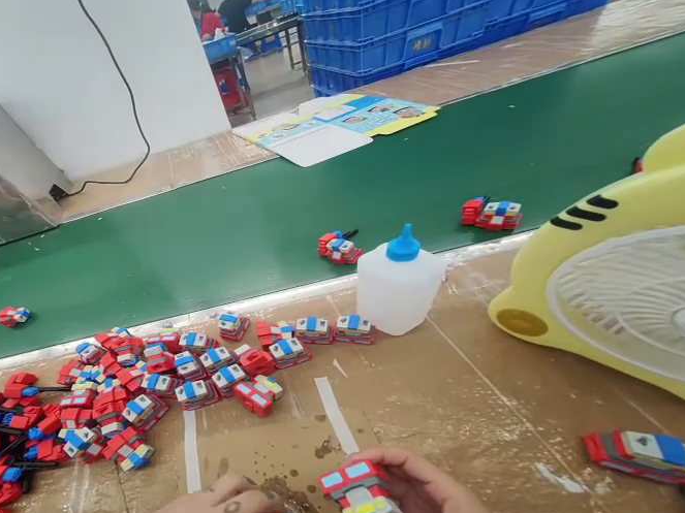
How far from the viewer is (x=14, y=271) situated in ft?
2.034

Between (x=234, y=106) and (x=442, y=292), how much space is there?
390.9 cm

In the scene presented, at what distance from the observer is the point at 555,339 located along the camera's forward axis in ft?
1.388

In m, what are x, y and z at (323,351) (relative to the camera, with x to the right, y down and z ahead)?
(-0.022, 0.164, 0.430)

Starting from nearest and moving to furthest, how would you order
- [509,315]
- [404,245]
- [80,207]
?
1. [404,245]
2. [509,315]
3. [80,207]

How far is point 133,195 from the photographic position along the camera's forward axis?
0.863 m

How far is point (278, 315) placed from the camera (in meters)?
0.470

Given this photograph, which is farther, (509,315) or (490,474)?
(509,315)

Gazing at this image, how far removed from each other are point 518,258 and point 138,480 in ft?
1.654

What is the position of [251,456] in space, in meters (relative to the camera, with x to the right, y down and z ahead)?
(-0.089, 0.287, 0.316)

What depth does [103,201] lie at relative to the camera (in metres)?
0.880

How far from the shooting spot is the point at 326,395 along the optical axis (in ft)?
1.251

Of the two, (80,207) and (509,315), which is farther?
(80,207)

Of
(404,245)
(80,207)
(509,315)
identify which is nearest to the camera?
(404,245)

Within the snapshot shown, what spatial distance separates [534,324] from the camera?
0.425 metres

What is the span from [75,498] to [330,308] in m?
0.451

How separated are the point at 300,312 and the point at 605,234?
30.5 centimetres

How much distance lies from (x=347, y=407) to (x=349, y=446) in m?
0.049

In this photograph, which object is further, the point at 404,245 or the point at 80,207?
the point at 80,207

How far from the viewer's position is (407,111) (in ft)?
3.367

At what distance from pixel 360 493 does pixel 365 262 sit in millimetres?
265

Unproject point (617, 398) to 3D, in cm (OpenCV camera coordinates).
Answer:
(24.6, 18.4, 41.2)

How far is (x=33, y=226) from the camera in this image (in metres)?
0.739
